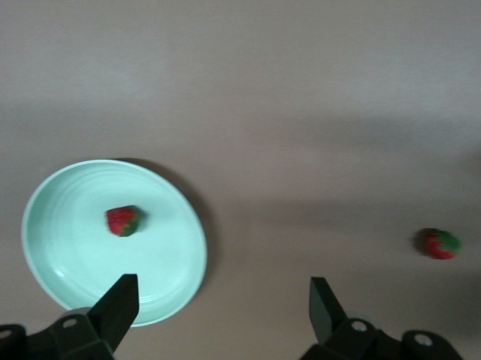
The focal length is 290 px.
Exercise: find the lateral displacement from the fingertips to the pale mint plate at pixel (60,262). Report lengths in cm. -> left by 20.4 centimetres
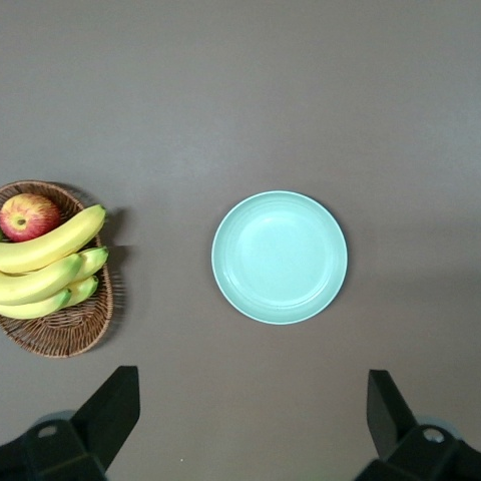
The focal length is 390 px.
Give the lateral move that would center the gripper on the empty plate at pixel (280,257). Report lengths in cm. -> right by 1.3 centimetres
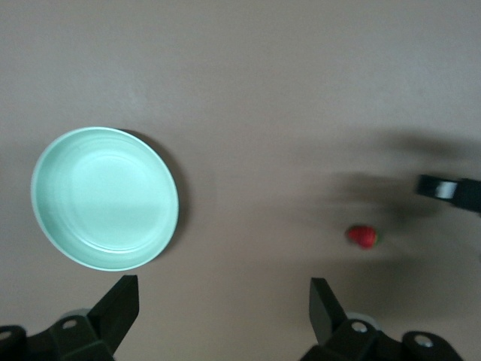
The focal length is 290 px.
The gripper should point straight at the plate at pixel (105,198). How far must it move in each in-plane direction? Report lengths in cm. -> left by 18.5 centimetres / up by 2.0 centimetres
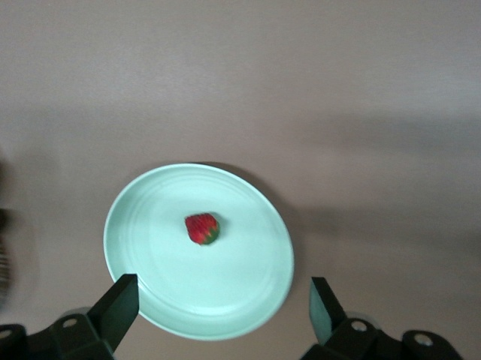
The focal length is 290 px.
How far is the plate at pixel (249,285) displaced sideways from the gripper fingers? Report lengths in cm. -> right by 1.7 centimetres
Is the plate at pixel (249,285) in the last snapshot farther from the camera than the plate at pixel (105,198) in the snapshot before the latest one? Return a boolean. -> false
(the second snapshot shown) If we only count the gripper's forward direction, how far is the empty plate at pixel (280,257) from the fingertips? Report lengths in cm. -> approximately 43.0 centimetres
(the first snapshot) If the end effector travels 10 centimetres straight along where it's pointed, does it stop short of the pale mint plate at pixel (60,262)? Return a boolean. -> true
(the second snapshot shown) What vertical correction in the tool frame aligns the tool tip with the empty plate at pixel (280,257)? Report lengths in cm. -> up by 0.6 centimetres
